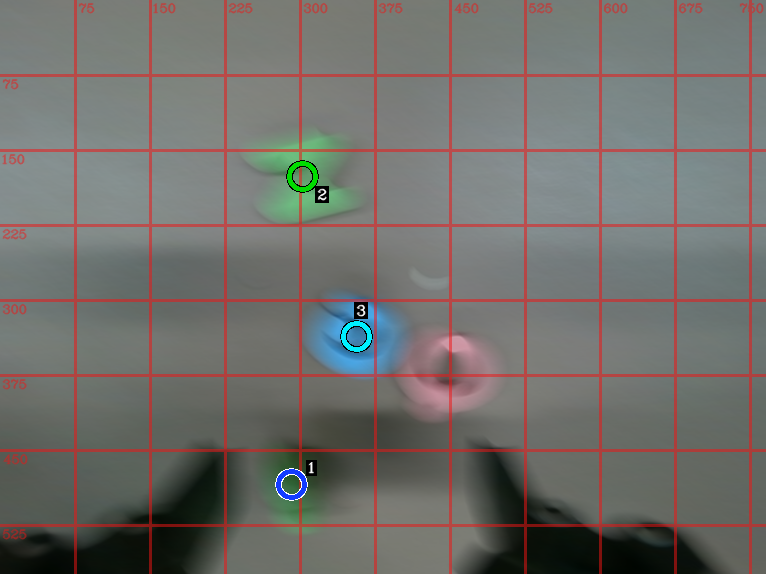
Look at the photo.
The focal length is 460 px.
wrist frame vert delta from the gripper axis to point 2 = Up 4.0 inches
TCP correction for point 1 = Left 1.0 inches / down 0.7 inches
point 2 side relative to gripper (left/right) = Left
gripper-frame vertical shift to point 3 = Up 1.5 inches
